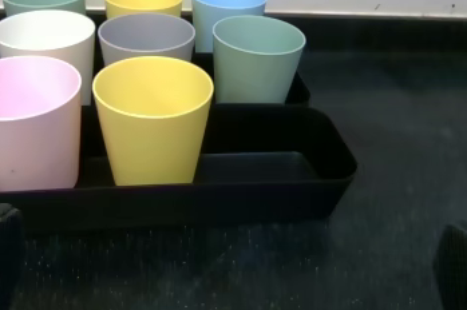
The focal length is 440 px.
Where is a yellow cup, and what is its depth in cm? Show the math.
Pixel: (153, 91)
Edge pixels: (151, 56), (157, 184)
Size in the image = √((157 - 151)² + (184 - 56)²) = 128 px
Real size ≈ 9.3 cm
Depth = focal length × real size / size in the image = 440 × 9.3 / 128 = 32.0 cm
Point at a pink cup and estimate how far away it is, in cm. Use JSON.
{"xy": [12, 96], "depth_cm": 30.7}
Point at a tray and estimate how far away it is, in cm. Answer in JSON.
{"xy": [277, 165], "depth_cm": 36.3}
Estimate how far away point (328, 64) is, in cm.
54.1
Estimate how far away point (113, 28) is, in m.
0.381
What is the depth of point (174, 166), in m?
0.290
